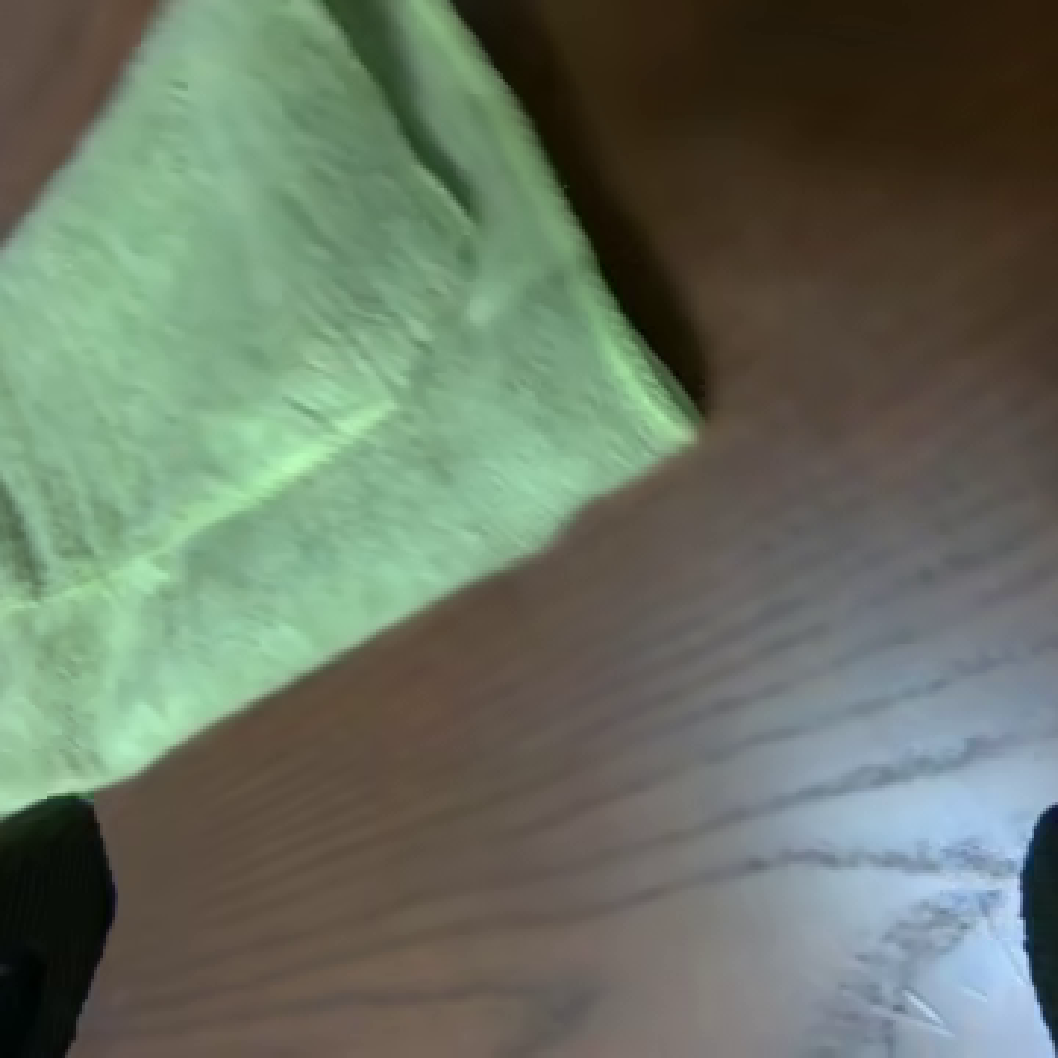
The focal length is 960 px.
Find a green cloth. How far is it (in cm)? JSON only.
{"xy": [286, 383], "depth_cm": 16.6}
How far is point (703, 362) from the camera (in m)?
0.14
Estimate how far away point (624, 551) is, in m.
0.16
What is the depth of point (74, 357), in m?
0.19
